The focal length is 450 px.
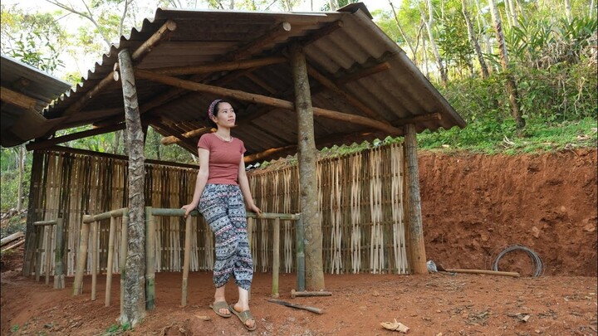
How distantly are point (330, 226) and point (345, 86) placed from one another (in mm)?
2274

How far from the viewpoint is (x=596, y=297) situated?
403cm

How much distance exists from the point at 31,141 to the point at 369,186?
5111 mm

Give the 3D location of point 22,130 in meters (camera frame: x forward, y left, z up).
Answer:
(5.61, 3.46, 0.47)

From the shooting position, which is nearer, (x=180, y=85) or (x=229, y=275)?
(x=229, y=275)

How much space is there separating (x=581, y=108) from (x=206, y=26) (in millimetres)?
6593

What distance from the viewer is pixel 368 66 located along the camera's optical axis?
5.80m

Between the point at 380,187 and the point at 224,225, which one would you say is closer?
the point at 224,225

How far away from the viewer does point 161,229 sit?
777 centimetres

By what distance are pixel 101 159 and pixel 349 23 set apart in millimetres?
4640

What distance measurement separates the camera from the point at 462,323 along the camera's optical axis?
148 inches

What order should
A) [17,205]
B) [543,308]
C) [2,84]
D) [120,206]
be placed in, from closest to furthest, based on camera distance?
1. [2,84]
2. [543,308]
3. [120,206]
4. [17,205]

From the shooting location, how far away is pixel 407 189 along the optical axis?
21.1 ft

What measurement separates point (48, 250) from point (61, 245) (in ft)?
2.89

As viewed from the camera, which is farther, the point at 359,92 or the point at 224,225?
the point at 359,92

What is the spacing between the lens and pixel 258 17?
438 centimetres

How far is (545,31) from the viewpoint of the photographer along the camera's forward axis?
877 cm

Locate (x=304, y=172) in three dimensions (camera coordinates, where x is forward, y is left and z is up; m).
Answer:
(5.26, -0.06, -0.06)

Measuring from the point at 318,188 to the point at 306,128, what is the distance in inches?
91.3

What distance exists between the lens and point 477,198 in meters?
7.80

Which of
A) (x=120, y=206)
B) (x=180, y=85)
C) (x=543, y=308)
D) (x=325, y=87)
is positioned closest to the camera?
(x=543, y=308)

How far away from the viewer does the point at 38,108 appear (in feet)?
11.7

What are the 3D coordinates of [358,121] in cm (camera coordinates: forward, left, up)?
(619, -82, 64)
